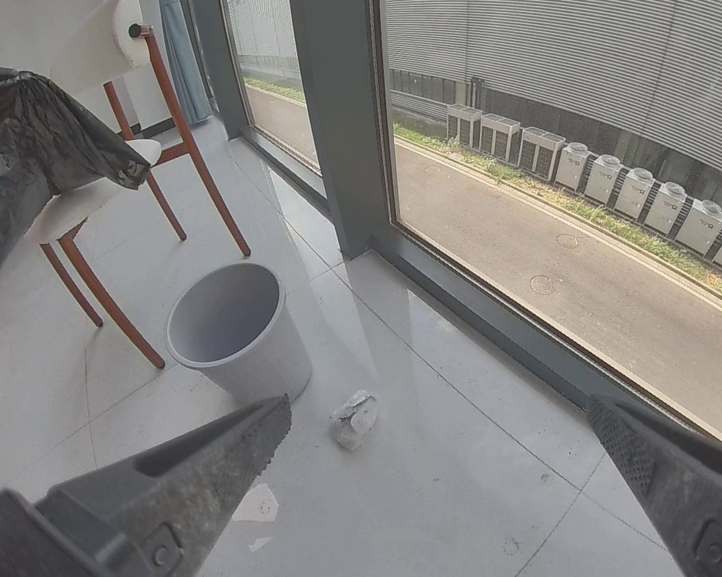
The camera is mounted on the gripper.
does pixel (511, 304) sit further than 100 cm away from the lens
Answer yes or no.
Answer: No.
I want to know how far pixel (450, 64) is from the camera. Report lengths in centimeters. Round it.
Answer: 47 cm.
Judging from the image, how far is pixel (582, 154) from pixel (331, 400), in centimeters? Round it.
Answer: 66 cm.
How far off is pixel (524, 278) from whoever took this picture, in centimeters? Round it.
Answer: 60 cm.
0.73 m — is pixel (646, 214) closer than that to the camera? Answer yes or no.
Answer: Yes.
